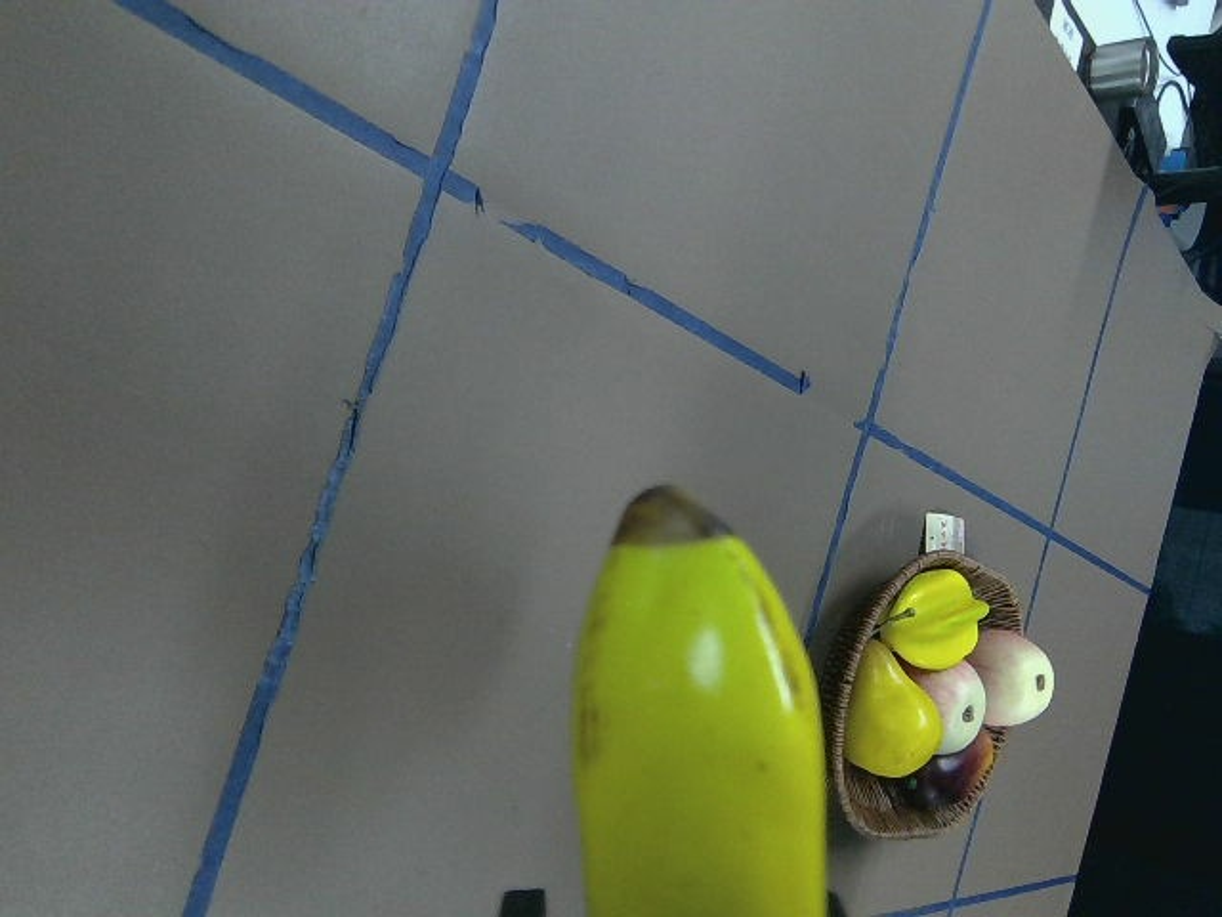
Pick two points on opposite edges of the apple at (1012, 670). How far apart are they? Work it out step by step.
Actual size ≈ 7.6 cm
Opposite edges: (1001, 632), (1026, 720)
Size in the image = √((1026 - 1001)² + (720 - 632)²) = 91 px
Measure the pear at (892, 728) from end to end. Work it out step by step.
Actual size ≈ 7.3 cm
Opposite edges: (884, 774), (904, 671)
Size in the image = √((904 - 884)² + (774 - 671)²) = 105 px
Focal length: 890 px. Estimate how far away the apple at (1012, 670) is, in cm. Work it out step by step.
Depth = focal length · actual size / size in the image = 890 · 7.6 / 91 = 74.3 cm
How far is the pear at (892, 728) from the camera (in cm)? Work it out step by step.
Depth = focal length · actual size / size in the image = 890 · 7.3 / 105 = 61.9 cm
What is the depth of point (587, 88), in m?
0.44
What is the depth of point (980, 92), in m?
0.70
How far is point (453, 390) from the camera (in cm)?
41.5
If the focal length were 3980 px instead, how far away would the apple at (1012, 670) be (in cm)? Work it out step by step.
Depth = focal length · actual size / size in the image = 3980 · 7.6 / 91 = 332.4 cm
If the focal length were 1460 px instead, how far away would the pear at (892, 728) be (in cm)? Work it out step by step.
Depth = focal length · actual size / size in the image = 1460 · 7.3 / 105 = 101.5 cm
